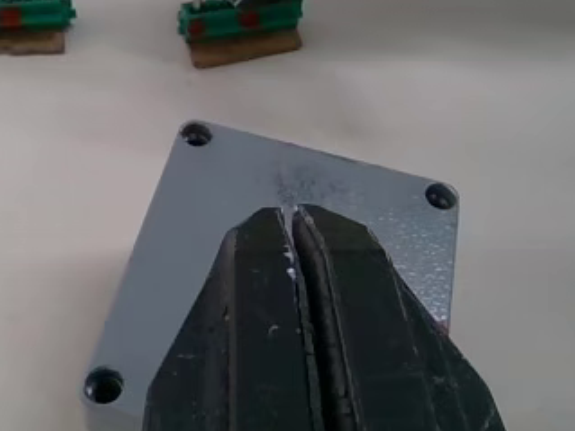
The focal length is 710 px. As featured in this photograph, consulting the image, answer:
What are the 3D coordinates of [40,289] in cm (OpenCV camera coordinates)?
(-7.3, 2.2, 20.4)

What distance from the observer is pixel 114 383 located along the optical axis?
0.482 ft

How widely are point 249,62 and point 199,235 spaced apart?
121mm

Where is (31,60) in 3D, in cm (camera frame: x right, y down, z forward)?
(-9.5, -5.7, 25.2)

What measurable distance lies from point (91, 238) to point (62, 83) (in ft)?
0.218

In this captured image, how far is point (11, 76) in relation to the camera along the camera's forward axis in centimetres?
24.6

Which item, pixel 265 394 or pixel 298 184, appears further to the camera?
pixel 298 184

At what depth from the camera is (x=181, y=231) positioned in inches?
6.51

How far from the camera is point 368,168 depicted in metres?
0.177

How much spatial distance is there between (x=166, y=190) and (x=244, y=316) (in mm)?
108

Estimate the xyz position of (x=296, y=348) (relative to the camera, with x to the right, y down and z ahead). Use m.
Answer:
(0.001, 0.012, 0.065)

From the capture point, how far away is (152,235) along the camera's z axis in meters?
0.164

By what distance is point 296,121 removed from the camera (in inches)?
10.07

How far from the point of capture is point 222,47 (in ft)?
0.870

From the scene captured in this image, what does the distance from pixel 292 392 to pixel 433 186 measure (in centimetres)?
12.3

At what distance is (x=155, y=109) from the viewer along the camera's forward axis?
0.249 meters

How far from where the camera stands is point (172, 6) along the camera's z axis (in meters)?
0.277

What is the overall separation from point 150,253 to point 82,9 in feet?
0.489

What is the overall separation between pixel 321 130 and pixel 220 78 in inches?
1.69
